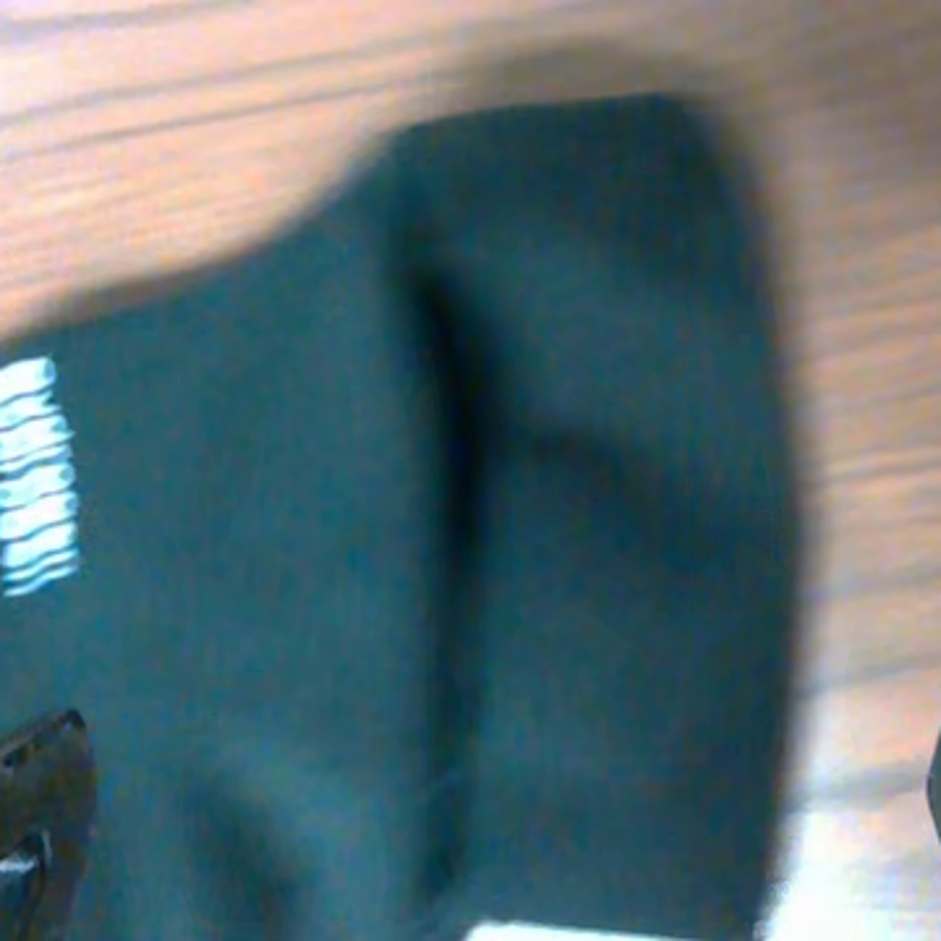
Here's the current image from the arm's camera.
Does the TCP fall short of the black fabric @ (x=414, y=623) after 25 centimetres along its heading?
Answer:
no
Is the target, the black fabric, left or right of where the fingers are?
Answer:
left
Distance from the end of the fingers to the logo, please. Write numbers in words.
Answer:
twenty-four centimetres
